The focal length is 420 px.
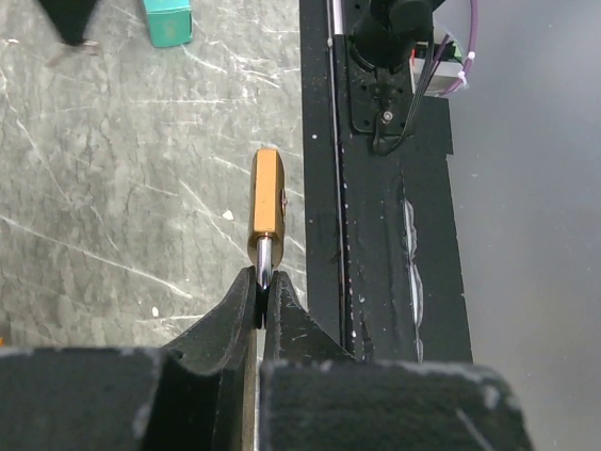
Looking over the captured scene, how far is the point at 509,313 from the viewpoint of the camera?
16.35 inches

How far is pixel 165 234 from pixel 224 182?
2.83 inches

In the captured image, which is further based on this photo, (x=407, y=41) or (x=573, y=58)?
(x=573, y=58)

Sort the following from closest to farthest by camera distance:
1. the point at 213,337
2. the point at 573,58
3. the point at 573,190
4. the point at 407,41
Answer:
the point at 213,337 → the point at 407,41 → the point at 573,190 → the point at 573,58

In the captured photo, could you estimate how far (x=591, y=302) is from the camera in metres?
0.44

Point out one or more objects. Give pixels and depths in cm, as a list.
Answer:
- small brass padlock [266, 196]: 13.4 cm

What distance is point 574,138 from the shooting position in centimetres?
48.6

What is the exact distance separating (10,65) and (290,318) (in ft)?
1.39

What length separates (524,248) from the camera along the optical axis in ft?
1.43

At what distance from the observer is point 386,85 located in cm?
43.9

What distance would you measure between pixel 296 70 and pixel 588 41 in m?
0.38

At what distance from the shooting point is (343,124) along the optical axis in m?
0.43

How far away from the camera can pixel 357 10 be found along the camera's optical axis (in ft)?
1.51

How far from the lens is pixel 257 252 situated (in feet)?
0.43

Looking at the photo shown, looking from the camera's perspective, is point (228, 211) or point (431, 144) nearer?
point (228, 211)

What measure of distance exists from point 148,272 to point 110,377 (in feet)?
1.14

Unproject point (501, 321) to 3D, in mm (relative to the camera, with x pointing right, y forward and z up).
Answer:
(196, 411, -94)

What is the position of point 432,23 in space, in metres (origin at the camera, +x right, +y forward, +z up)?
(0.111, 0.357, 0.171)
